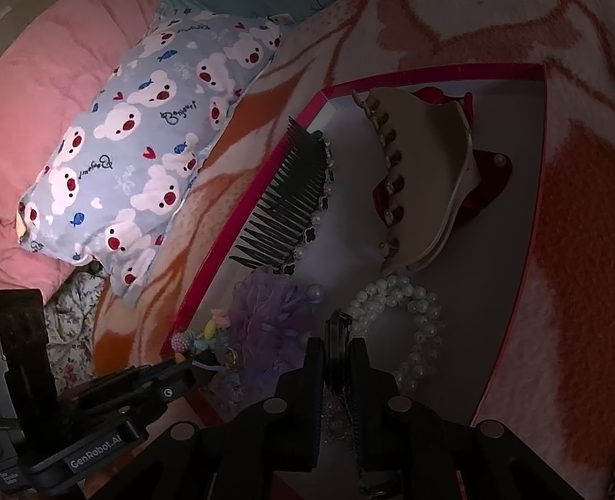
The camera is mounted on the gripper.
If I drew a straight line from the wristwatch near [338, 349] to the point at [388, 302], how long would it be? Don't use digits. four centimetres
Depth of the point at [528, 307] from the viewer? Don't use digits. eleven centimetres
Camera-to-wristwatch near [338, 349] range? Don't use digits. eleven centimetres
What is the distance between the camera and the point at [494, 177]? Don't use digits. fourteen centimetres
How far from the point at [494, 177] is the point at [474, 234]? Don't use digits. four centimetres
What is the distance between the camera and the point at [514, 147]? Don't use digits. fourteen centimetres
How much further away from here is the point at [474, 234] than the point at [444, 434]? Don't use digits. eight centimetres
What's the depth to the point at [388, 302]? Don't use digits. fourteen centimetres
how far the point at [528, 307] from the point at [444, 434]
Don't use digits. eight centimetres
